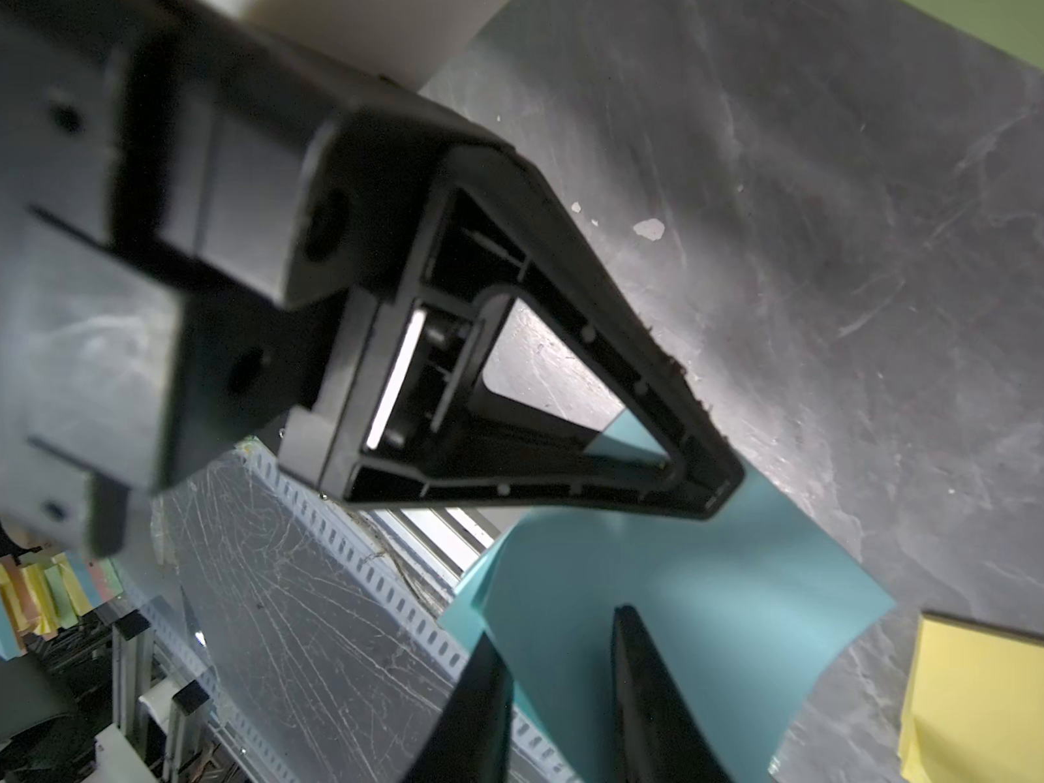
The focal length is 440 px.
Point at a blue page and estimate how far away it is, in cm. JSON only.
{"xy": [750, 594], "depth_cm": 10.2}
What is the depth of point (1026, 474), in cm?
16.0
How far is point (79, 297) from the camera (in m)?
0.043
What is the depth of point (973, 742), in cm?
18.4
